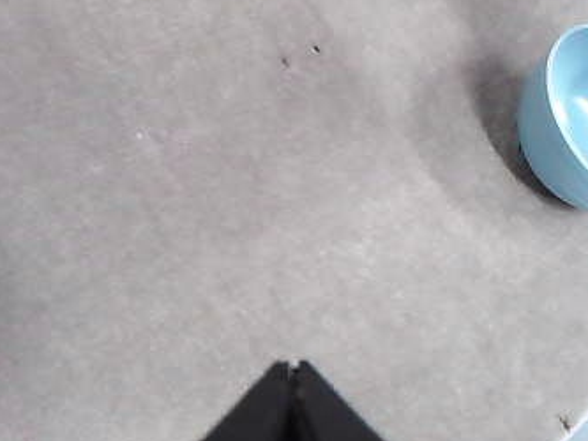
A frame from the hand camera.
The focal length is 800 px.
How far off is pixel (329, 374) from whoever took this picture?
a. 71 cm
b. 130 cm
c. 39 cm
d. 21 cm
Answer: c. 39 cm
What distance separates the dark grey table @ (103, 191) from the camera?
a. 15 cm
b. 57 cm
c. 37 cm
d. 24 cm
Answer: c. 37 cm
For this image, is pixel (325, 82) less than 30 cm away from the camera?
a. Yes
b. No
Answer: b. No
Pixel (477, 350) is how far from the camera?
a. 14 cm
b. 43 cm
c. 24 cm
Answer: b. 43 cm
